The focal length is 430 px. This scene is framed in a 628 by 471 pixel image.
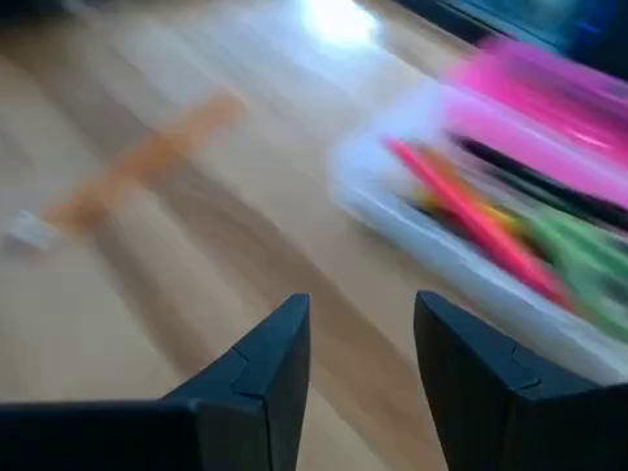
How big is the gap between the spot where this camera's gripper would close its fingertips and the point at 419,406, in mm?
112

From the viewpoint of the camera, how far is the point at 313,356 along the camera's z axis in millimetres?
204

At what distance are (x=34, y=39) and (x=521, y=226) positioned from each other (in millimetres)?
398

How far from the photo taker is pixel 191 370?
7.56 inches

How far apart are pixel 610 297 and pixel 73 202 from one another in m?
0.298

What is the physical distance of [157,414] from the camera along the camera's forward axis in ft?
0.113

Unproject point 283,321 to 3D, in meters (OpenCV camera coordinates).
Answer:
(-0.006, 0.017, 0.086)

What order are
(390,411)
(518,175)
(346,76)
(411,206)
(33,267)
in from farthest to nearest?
1. (346,76)
2. (518,175)
3. (411,206)
4. (33,267)
5. (390,411)

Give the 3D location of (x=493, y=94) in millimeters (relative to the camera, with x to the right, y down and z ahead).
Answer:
(165, -129, 384)

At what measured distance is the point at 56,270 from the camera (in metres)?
0.216

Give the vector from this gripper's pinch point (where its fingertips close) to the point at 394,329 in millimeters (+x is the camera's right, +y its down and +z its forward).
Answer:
(30, 29, 111)

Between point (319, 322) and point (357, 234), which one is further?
point (357, 234)

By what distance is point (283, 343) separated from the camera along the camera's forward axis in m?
0.075

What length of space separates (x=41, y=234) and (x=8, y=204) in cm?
3.2

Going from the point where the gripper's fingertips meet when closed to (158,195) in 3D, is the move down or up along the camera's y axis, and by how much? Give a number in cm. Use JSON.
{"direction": "up", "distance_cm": 4.4}

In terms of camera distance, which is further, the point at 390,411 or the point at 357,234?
the point at 357,234

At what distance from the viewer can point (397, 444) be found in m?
0.183

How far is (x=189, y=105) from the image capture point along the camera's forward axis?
0.320 meters

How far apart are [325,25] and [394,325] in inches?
13.52

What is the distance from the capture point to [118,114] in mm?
302

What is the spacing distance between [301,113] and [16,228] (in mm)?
205

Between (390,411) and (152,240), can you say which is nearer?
(390,411)

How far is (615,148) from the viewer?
0.356m

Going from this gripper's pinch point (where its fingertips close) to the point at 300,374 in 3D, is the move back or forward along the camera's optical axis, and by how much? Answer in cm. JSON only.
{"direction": "back", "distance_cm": 2.6}

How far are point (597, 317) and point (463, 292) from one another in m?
0.065

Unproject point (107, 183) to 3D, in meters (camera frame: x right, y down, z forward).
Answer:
(-0.125, -0.031, 0.258)

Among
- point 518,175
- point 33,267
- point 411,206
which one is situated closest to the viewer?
point 33,267
